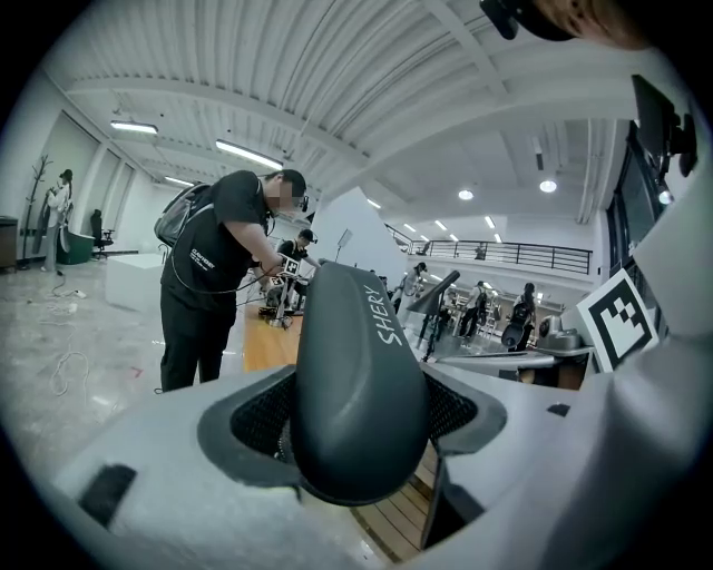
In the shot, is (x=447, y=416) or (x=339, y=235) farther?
(x=339, y=235)

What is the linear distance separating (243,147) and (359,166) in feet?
6.23

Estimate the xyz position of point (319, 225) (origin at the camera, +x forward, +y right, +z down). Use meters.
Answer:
(3.727, -0.893, -1.365)

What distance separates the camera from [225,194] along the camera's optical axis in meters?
0.53

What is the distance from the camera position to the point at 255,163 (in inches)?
111.86

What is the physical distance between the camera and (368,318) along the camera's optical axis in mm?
103

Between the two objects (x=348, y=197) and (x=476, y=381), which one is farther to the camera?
(x=348, y=197)

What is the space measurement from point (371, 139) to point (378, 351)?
277.3 cm

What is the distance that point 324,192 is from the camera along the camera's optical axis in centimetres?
361.9

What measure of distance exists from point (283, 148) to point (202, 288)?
3.05 meters

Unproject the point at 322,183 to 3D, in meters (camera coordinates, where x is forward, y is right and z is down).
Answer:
(3.476, -0.806, -2.322)

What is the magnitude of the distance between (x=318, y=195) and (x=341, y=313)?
4557mm

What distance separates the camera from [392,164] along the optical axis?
6.647 feet

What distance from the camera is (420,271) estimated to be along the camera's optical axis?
3611 mm

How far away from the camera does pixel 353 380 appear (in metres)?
0.08

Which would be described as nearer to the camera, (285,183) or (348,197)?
(285,183)

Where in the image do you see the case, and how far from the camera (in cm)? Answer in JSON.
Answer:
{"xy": [360, 374], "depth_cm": 7.8}

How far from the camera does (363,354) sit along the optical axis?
0.281 feet
